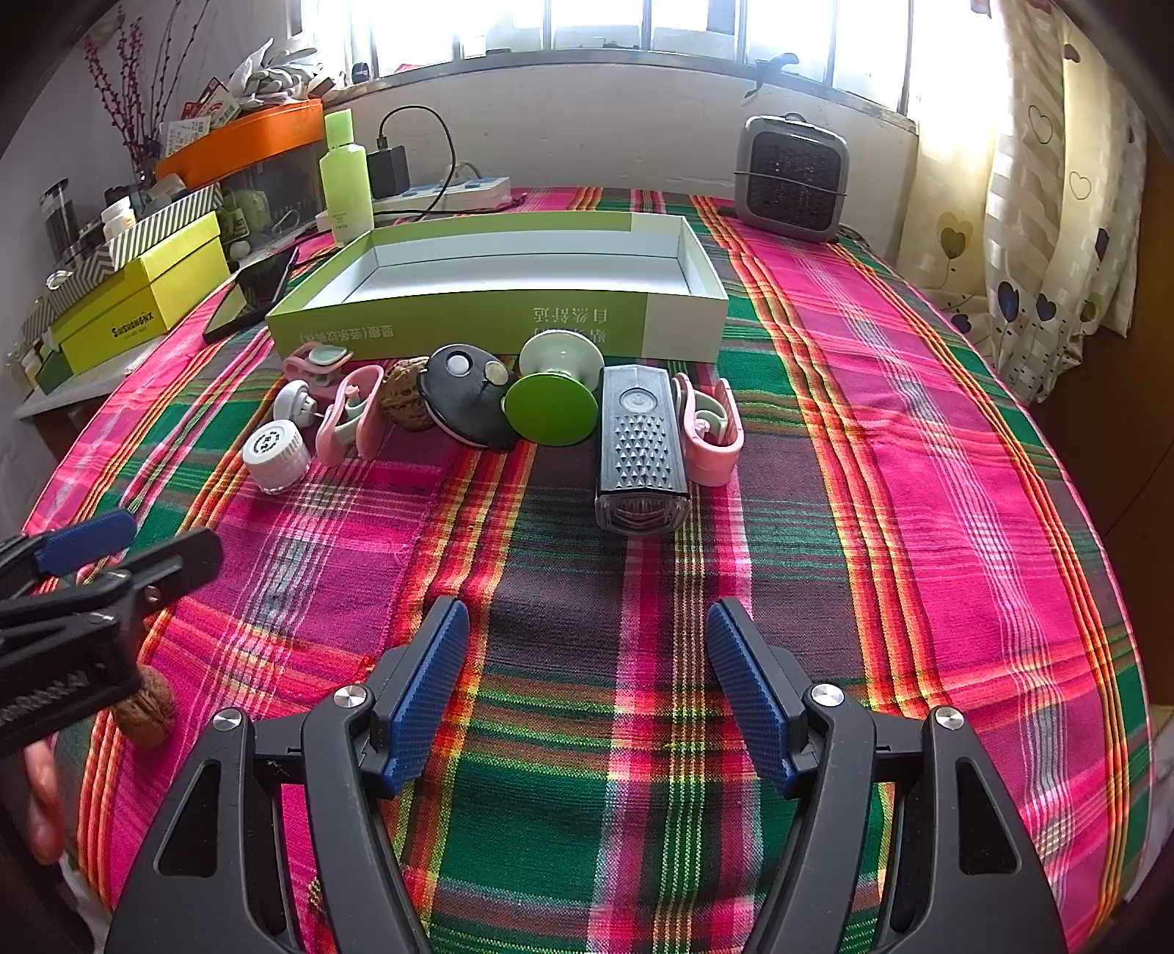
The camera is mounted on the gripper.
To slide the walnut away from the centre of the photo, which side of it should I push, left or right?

right

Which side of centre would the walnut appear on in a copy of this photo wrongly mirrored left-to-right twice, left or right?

left

